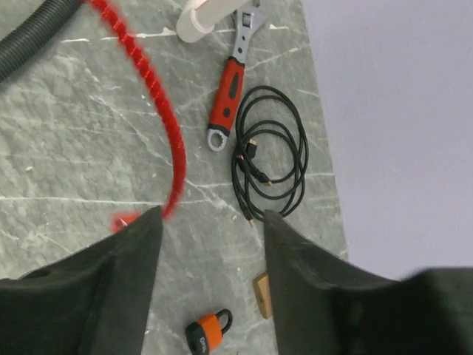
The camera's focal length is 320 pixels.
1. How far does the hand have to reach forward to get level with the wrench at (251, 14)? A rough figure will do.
around 0.40 metres
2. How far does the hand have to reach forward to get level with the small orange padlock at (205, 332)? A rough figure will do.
around 0.03 metres
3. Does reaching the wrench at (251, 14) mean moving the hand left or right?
right
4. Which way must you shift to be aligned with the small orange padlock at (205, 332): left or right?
left
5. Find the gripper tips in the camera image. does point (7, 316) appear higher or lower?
lower
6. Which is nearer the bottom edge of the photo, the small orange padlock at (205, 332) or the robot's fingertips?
the small orange padlock at (205, 332)
